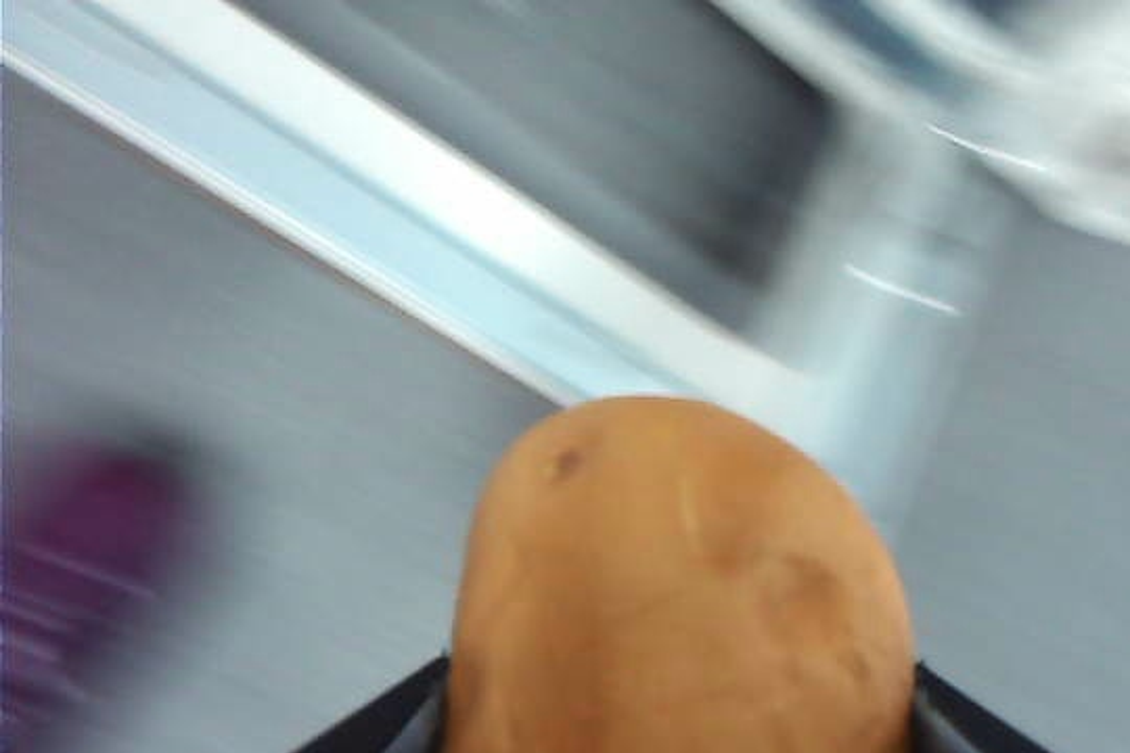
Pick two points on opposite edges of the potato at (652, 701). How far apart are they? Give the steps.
Actual span ≈ 5.5 cm
Endpoints: (449, 698), (909, 706)
Span in the image = √((909 − 449)² + (706 − 698)²) = 460 px
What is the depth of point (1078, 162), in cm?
30.7
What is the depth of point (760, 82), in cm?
32.0
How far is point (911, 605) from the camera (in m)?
0.332
